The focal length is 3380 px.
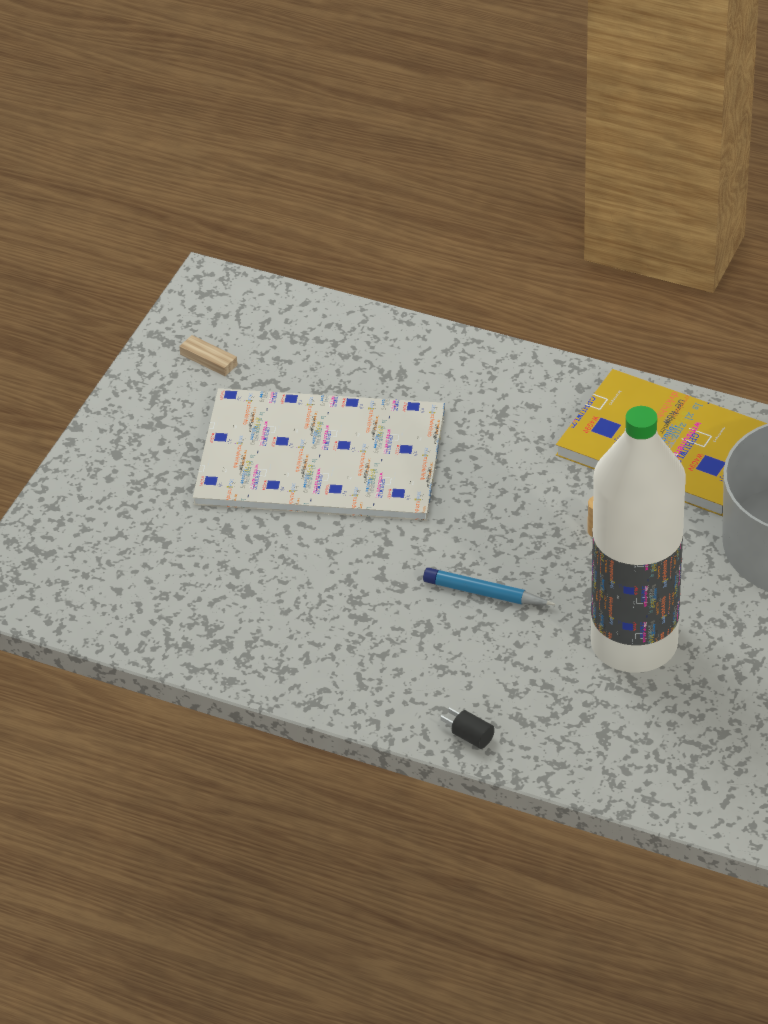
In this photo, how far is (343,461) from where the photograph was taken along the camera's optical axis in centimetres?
358.6

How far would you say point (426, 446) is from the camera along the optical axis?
11.806ft

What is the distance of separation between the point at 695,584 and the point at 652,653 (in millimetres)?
130

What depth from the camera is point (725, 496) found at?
3.44m

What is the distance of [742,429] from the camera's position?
3595 millimetres

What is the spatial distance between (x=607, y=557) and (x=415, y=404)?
0.44 meters

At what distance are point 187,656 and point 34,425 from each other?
1599mm

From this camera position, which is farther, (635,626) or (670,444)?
(670,444)

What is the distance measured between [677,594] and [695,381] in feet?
5.50

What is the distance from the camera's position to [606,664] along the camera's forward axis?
338.5 cm

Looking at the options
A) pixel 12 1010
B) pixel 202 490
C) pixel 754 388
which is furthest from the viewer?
pixel 754 388

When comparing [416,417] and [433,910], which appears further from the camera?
[433,910]

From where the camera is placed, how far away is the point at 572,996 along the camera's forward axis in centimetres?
419.7

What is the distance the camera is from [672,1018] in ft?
13.68

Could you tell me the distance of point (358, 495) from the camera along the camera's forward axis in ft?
11.64

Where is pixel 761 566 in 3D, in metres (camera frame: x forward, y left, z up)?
(3.429, -0.383, -0.055)

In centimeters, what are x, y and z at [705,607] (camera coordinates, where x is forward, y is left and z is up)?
(343.6, -32.7, -9.7)
